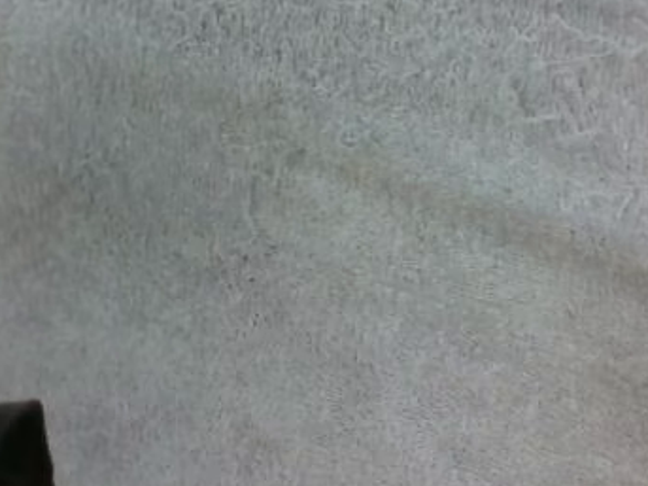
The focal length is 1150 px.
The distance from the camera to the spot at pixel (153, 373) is 17.1 inches.
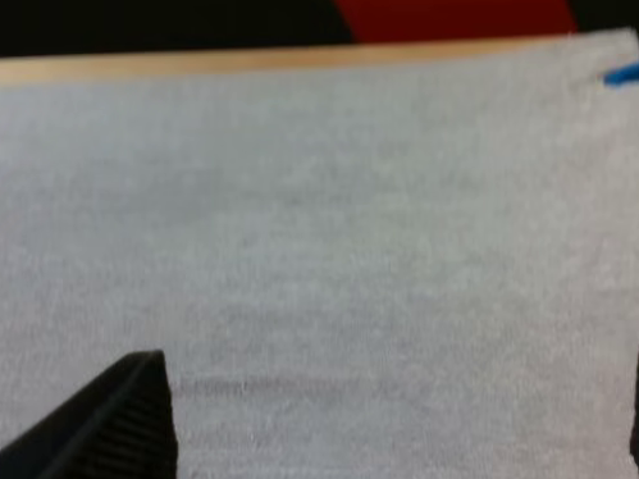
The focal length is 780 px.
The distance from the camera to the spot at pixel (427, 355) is 20.3 inches.
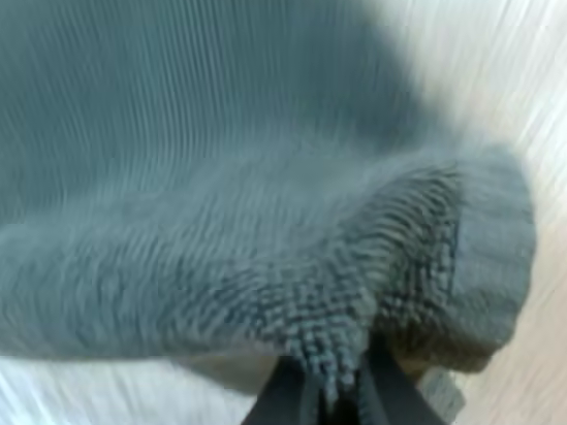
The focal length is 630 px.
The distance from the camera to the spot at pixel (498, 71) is 8.7 inches.
